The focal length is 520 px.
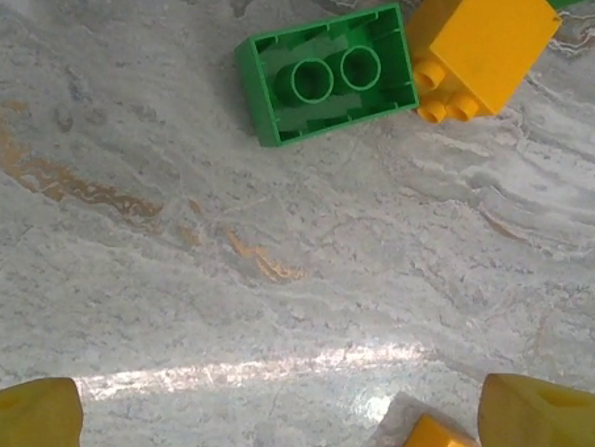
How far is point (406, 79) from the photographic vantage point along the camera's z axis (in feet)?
0.52

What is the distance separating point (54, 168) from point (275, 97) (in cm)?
7.0

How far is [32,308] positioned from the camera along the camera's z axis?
0.15m

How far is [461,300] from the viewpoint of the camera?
205 mm

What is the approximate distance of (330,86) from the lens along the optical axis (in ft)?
0.49

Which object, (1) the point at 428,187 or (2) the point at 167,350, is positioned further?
(1) the point at 428,187

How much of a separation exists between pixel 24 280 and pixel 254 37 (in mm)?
99

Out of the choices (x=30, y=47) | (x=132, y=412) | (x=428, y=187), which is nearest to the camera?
(x=30, y=47)

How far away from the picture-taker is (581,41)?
0.676 feet

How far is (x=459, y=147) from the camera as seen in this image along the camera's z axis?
0.638ft

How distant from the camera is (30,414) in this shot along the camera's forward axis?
0.248ft

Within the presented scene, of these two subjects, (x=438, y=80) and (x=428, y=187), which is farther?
(x=428, y=187)

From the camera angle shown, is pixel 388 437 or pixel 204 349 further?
pixel 388 437

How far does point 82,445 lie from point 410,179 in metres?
0.14

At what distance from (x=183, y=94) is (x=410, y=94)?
0.07m

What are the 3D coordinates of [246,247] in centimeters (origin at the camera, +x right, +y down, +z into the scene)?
(-1.7, 0.8, 17.3)

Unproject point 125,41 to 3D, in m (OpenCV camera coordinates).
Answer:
(-0.052, -0.055, 0.151)

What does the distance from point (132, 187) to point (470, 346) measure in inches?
5.69

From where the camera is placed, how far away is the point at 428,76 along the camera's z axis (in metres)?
0.16

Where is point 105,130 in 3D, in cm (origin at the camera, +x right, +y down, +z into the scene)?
(-5.8, -2.8, 15.2)

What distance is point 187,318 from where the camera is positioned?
6.68 inches

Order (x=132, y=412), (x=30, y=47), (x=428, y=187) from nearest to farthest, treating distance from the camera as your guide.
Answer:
(x=30, y=47), (x=132, y=412), (x=428, y=187)

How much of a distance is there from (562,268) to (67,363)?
19.4 cm
